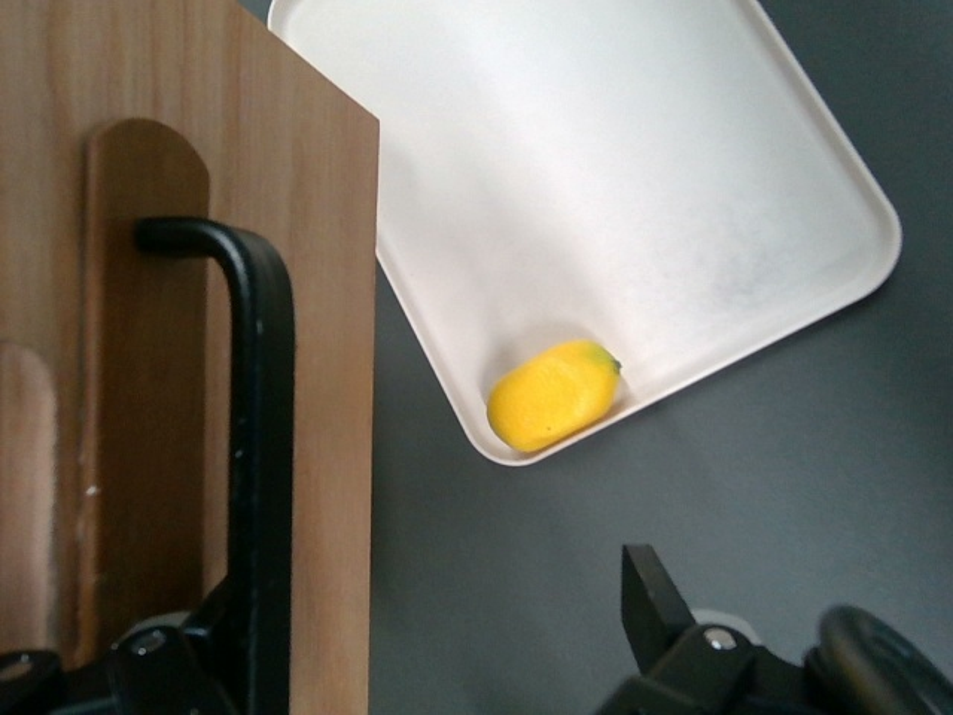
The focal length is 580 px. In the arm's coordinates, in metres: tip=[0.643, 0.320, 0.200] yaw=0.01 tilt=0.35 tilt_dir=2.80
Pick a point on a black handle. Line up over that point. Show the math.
Black handle: at (256, 446)
Spot straight below the gripper: (579, 440)
Gap right in the picture: about -0.017 m
Gap up in the picture: about 0.037 m
Picture right, in the arm's axes = (cos(yaw), sin(yaw)) = (cos(0.01), sin(0.01)) = (1.000, 0.010)
Picture up, in the arm's axes = (-sin(yaw), cos(yaw)) = (-0.010, 1.000)
Move = gap right * picture right + gap up * picture up = -0.017 * (1.000, 0.010) + 0.037 * (-0.010, 1.000) = (-0.017, 0.037) m
New position = tip + move = (0.643, 0.320) + (-0.017, 0.037) = (0.626, 0.357) m
Length of the move = sqrt((-0.017)^2 + 0.037^2) = 0.041 m
Lined up already (within 0.02 m)? 0.041 >= 0.02, so no
